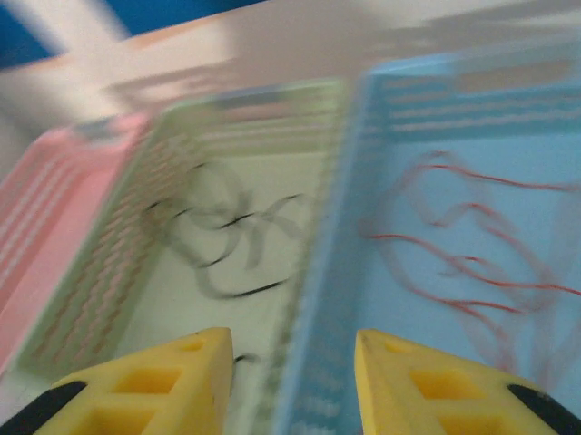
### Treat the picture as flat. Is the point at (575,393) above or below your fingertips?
below

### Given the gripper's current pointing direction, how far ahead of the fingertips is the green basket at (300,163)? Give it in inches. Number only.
11.4

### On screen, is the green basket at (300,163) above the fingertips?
yes

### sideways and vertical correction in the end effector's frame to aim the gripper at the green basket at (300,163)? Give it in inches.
0.3 right and 1.8 down

